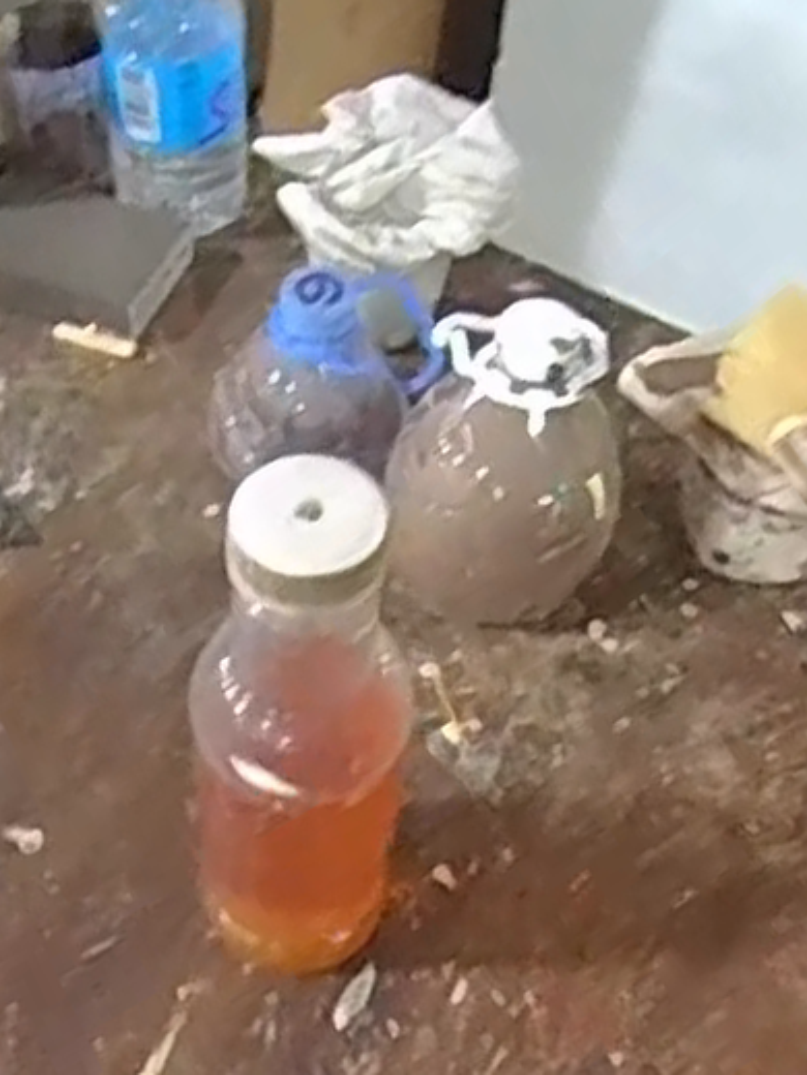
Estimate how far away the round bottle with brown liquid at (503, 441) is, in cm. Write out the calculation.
Opposite edges: (514, 302), (514, 625)
Real span ≈ 12.5 cm
Apparent span = 625 - 302 = 323 px
Focal length ≈ 1470 px
Depth = focal length · real span / apparent span = 1470 · 12.5 / 323 = 56.9 cm
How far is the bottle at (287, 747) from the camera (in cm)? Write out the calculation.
Opposite edges: (300, 454), (300, 974)
Real span ≈ 15.5 cm
Apparent span = 974 - 454 = 520 px
Depth = focal length · real span / apparent span = 1470 · 15.5 / 520 = 43.8 cm
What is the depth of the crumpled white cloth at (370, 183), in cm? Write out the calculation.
Opposite edges: (253, 151), (515, 151)
Real span ≈ 11.7 cm
Apparent span = 515 - 253 = 262 px
Depth = focal length · real span / apparent span = 1470 · 11.7 / 262 = 65.6 cm
